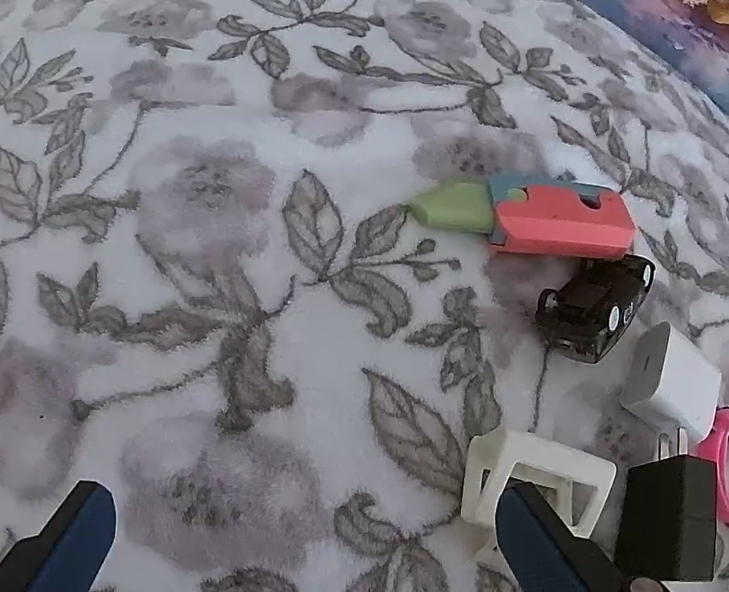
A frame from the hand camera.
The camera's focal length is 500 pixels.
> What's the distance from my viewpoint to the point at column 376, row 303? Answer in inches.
8 inches
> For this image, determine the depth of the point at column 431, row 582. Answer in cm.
16 centimetres
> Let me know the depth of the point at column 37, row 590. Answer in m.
0.06 metres
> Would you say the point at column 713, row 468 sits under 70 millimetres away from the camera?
No
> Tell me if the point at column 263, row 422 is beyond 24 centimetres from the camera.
No
